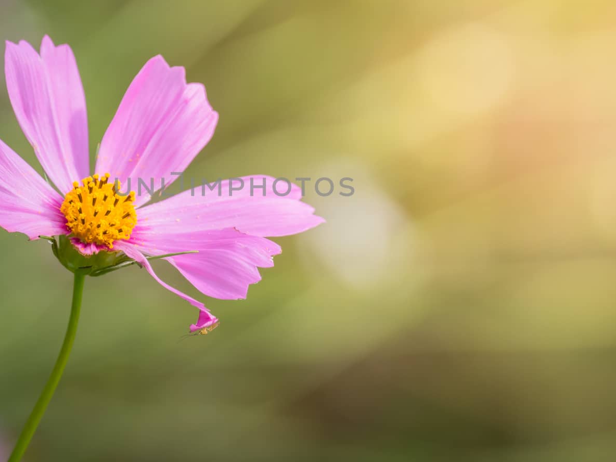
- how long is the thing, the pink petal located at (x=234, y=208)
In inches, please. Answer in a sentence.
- Tip to tip, the pink petal located at (x=234, y=208) measures about 1.2 inches.
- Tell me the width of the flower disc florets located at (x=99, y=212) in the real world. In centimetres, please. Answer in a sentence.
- The breadth of the flower disc florets located at (x=99, y=212) is about 1.2 centimetres.
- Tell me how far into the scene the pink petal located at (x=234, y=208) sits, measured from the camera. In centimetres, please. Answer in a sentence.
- In camera coordinates, the pink petal located at (x=234, y=208) has a depth of 16.7 centimetres.
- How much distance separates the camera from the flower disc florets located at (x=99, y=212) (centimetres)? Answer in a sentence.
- The camera sees the flower disc florets located at (x=99, y=212) at a depth of 15.0 centimetres.
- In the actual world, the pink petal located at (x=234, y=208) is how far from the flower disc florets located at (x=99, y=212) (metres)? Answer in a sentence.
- The flower disc florets located at (x=99, y=212) lies at a distance from the pink petal located at (x=234, y=208) of about 0.027 metres.
